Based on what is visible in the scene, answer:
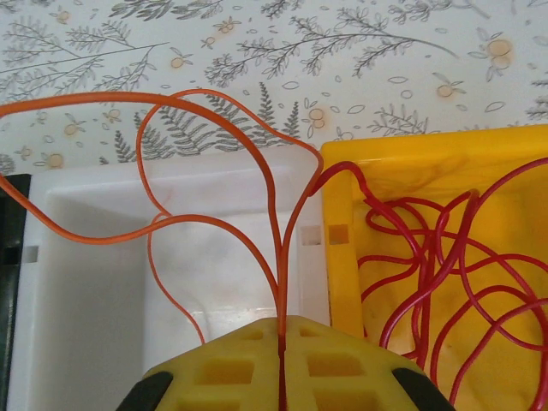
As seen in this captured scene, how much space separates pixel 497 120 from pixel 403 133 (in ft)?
0.176

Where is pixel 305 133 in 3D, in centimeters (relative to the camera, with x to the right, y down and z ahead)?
(1.8, -4.5, 20.9)

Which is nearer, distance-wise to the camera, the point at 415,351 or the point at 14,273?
the point at 14,273

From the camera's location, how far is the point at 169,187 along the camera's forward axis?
5.36 inches

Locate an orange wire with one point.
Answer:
(282, 281)

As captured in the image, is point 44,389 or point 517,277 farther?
point 517,277

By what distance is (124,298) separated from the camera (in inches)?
6.91

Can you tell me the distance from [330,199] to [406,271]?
3.32 inches

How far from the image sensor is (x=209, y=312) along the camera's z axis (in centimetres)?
19.3

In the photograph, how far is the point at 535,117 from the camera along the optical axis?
0.628ft

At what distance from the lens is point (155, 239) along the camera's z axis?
206mm

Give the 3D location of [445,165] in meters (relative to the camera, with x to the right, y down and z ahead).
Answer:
(0.063, -0.015, 0.124)

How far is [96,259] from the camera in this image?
0.155 meters

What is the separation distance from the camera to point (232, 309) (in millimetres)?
192

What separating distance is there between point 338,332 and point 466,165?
3.40 inches

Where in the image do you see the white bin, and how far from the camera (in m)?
[86,300], 0.145 m

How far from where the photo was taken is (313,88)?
0.214 meters

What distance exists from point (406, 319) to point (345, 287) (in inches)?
3.31

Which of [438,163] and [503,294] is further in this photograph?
[503,294]
